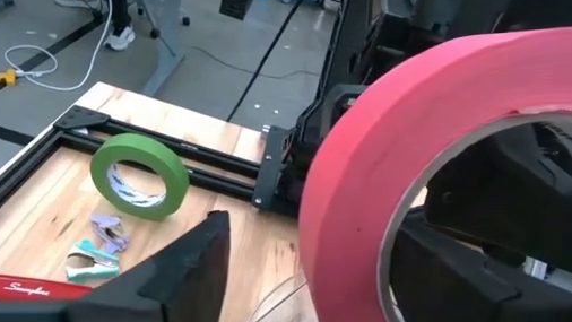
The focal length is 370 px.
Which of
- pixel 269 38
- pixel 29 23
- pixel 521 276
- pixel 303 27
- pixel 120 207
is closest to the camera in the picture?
pixel 521 276

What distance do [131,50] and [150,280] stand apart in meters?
2.660

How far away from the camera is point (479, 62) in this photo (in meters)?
0.083

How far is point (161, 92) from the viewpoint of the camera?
2179mm

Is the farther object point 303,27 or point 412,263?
point 303,27

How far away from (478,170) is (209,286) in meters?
0.116

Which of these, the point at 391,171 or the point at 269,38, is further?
the point at 269,38

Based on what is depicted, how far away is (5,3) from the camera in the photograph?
2380mm

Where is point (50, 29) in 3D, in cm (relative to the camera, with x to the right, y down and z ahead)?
(-151.9, -84.4, 230.7)

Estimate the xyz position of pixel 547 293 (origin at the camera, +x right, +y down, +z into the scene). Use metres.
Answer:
(0.044, 0.022, 0.062)

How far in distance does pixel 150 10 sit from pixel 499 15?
2.937 m

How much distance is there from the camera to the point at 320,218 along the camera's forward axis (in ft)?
0.292

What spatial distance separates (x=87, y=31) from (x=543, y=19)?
2.809 metres

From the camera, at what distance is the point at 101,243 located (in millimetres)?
445

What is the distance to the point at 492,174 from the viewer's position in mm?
141

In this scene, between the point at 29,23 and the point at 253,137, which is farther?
the point at 29,23

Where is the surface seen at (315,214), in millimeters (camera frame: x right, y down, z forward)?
(7, 14, 93)

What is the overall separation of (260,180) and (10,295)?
346 millimetres

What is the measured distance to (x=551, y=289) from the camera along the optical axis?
64 millimetres

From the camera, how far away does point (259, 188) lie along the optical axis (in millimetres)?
565

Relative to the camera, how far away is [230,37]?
3.003m

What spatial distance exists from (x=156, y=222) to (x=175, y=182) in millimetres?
88

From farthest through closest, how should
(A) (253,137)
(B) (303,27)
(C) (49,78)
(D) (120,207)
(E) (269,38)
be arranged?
1. (B) (303,27)
2. (E) (269,38)
3. (C) (49,78)
4. (A) (253,137)
5. (D) (120,207)
